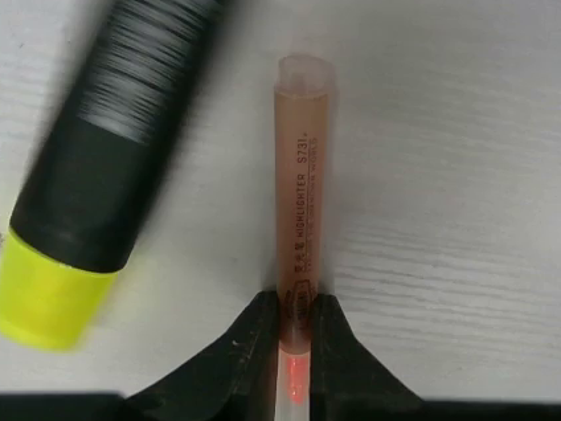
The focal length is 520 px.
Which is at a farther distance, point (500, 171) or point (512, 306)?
point (512, 306)

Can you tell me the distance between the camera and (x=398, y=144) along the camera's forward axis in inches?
4.78

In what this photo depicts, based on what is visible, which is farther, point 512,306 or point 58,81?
point 512,306

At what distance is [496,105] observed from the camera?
116 millimetres

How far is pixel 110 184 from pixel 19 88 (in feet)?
0.096

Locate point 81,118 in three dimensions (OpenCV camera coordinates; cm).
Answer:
(-4.0, -1.9, 10.9)

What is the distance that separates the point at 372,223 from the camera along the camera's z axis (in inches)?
5.23

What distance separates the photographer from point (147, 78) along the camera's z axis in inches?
4.13

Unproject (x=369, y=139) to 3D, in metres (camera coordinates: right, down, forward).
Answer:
(0.021, -0.016, 0.121)

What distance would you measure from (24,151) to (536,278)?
0.137 meters

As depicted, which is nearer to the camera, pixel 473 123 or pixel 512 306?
pixel 473 123

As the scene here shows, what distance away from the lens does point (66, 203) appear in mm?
114

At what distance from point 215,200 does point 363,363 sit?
58 mm

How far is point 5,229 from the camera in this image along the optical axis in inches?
5.35

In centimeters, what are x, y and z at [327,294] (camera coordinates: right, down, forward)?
(1.3, 2.4, 14.4)

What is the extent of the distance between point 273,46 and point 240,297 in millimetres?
70

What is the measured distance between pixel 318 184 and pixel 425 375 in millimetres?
83

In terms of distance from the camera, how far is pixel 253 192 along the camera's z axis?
0.129 metres

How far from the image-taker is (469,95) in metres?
0.115

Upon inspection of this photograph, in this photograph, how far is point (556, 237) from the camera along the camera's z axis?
0.134 m
